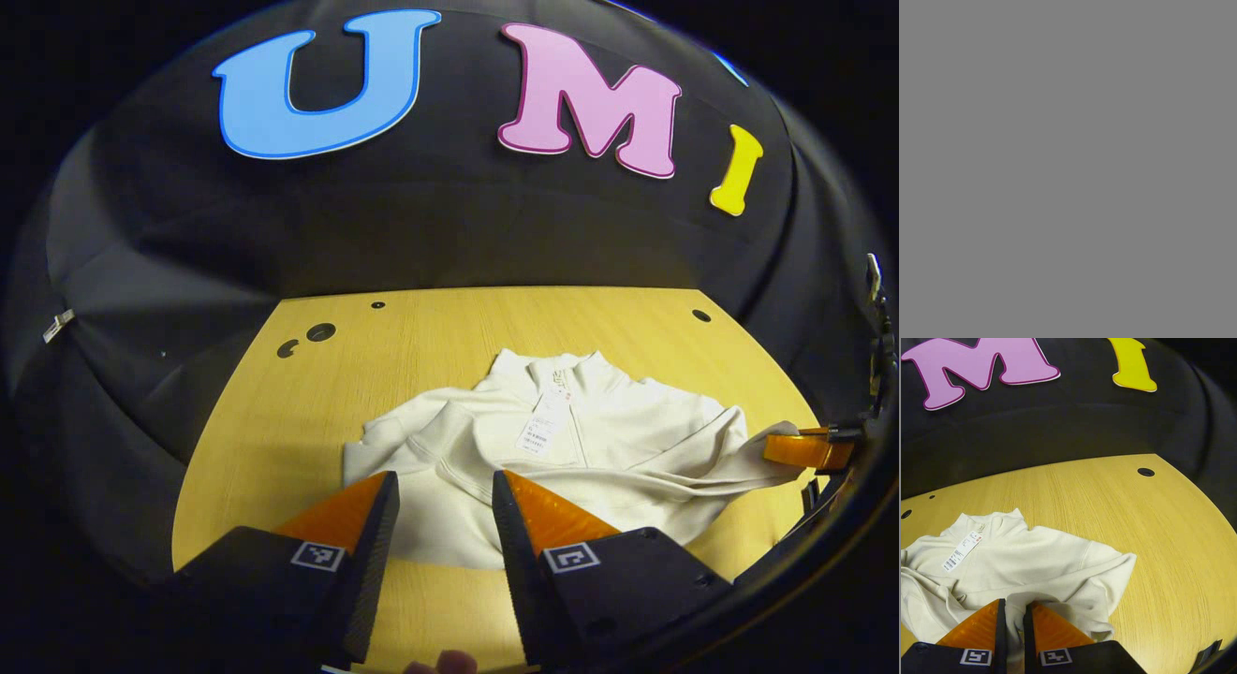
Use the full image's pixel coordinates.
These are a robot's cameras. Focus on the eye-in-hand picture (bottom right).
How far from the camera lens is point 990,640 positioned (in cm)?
6.5

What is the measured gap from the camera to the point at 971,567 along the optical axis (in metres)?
0.297

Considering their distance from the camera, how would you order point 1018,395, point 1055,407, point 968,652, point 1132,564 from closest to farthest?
point 968,652, point 1132,564, point 1018,395, point 1055,407

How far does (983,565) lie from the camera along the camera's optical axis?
0.301 meters

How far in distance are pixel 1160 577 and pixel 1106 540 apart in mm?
138

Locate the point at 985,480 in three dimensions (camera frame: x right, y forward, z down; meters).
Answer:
(-0.284, 0.582, -0.110)

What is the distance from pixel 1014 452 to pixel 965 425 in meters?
0.186

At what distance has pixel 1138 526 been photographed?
0.376 metres

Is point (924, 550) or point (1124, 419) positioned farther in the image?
point (1124, 419)

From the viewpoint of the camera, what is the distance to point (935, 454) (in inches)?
16.80

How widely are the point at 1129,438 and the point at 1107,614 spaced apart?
623 mm

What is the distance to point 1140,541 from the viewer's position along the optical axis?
1.126 feet

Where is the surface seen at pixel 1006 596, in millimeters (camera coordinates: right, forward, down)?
(-93, 246, 166)

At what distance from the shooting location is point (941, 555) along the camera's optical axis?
1.027ft

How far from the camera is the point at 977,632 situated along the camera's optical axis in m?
0.070

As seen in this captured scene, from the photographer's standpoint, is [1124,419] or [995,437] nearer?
[995,437]

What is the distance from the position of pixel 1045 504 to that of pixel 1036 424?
0.905 ft
